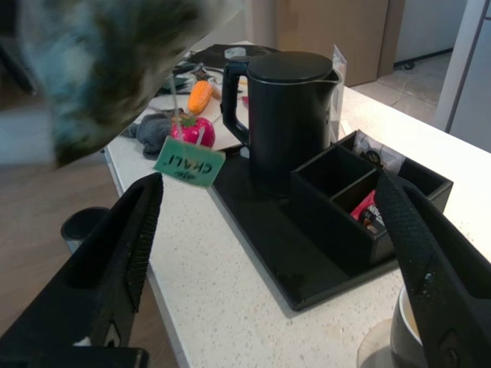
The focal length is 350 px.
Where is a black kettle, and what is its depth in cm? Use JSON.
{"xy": [292, 77], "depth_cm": 46.0}
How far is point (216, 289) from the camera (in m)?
0.437
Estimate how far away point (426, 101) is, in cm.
213.8
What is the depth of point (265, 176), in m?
0.557
